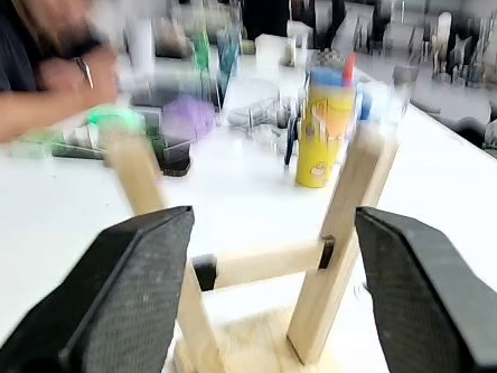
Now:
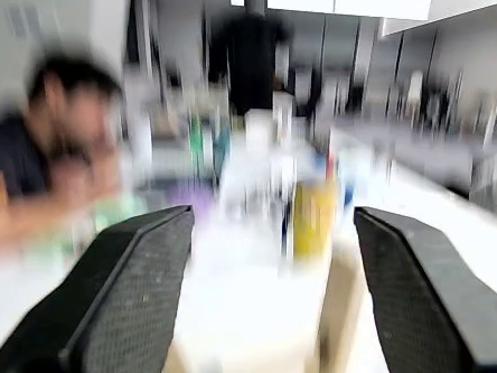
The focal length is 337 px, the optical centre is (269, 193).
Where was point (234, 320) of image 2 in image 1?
[230, 233]
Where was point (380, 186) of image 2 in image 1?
[392, 124]
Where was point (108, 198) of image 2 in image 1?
[103, 107]
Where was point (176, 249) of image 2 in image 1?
on the gripper
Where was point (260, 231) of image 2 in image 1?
[263, 153]
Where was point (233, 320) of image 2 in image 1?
[229, 233]
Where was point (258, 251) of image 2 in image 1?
[259, 171]
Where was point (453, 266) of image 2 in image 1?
on the gripper
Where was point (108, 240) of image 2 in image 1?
on the gripper
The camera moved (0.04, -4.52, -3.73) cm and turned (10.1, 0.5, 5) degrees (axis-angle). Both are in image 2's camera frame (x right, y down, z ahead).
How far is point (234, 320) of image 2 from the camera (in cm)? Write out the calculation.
Same point in image 1: (230, 233)
Lens distortion: small
Without the rotation = (230, 233) rotated by (-10.1, -0.5, -5) degrees = (232, 299)
Parallax in y = 299 − 320 = -21 px
Pixels from centre = 299 − 193 = 106 px
Depth = (focal length × move down − pixels from centre × move ahead) ÷ parallax = (337 × (-4.52) − 106 × (-3.73)) ÷ (-21) = (-1523.24 − (-395.38)) ÷ (-21) = -1127.86 ÷ (-21) = 53.7 cm
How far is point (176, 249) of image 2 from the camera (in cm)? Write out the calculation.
Same point in image 1: it moves with the camera, so can't triangulate
Depth by eye ≈ 8.9 cm
